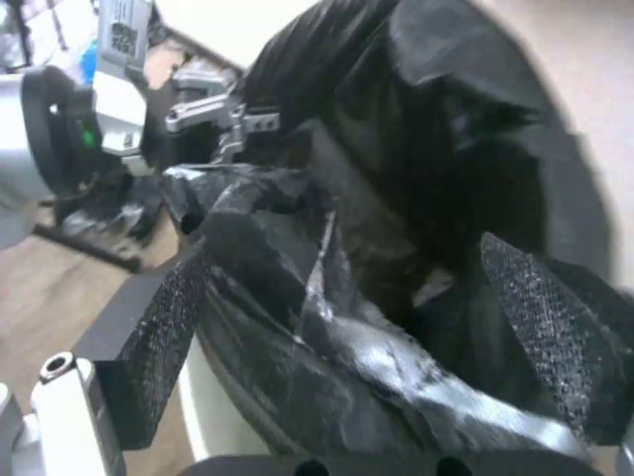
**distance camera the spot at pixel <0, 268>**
I'd say 99.9 cm.

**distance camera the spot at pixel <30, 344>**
I'd say 82.1 cm.

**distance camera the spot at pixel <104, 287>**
I'd say 86.7 cm.

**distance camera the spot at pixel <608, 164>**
I'd say 45.9 cm.

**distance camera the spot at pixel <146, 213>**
I'd say 92.3 cm.

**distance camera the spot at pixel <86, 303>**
I'd say 85.1 cm.

